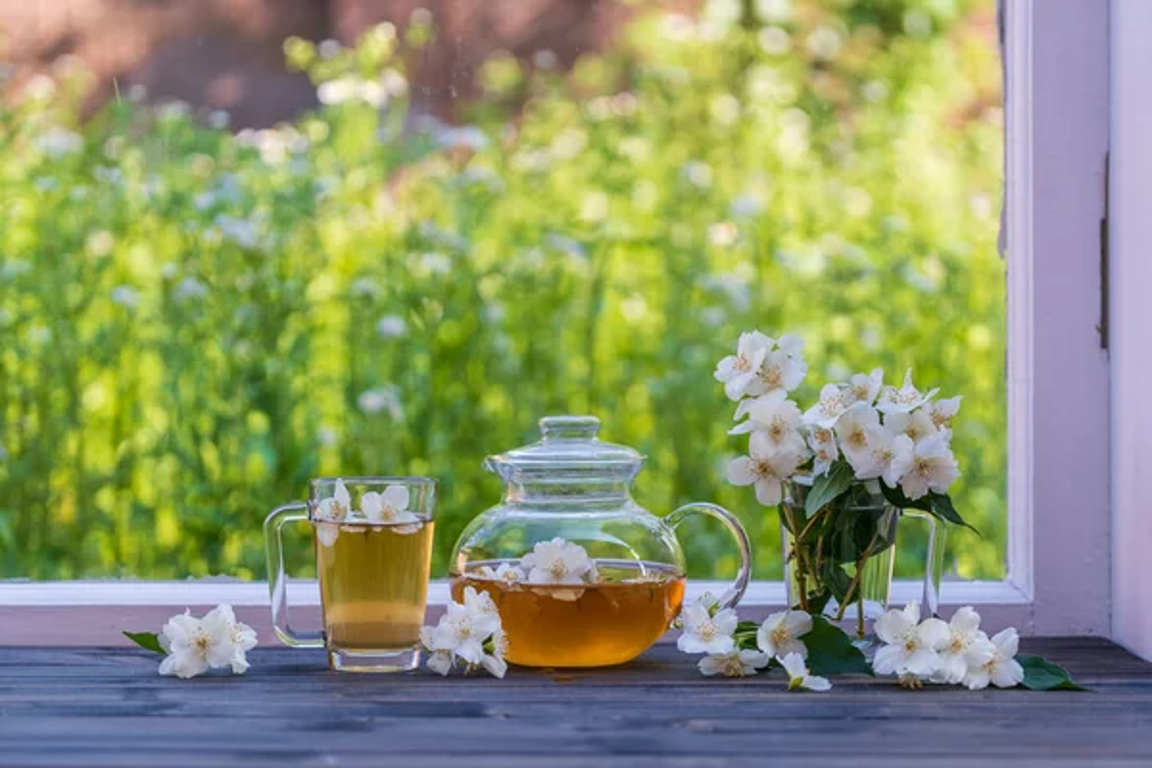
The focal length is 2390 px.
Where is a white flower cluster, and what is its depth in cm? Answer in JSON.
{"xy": [834, 425], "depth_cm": 129.4}
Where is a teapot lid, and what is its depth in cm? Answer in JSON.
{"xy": [567, 454], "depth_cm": 133.4}
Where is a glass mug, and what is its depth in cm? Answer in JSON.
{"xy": [361, 569], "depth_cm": 127.8}
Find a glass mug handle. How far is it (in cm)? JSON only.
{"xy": [281, 578], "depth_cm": 132.1}
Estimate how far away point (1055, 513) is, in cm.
146.4
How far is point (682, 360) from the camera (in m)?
1.666
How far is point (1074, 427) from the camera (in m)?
1.460
